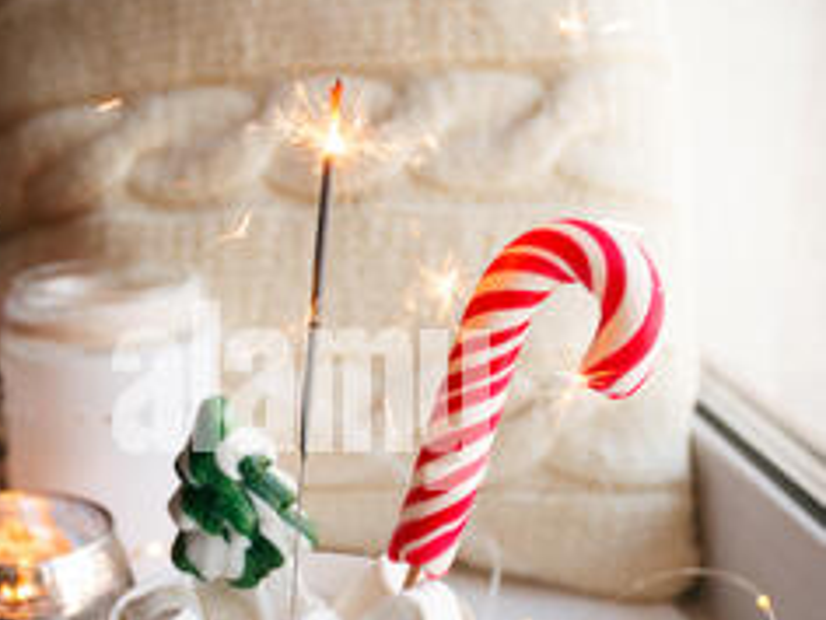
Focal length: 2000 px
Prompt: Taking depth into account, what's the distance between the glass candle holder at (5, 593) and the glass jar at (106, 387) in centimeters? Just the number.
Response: 12.4

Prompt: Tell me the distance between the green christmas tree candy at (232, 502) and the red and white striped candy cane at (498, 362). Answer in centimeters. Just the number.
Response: 8.4

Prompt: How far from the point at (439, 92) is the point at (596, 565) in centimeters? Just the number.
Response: 20.1

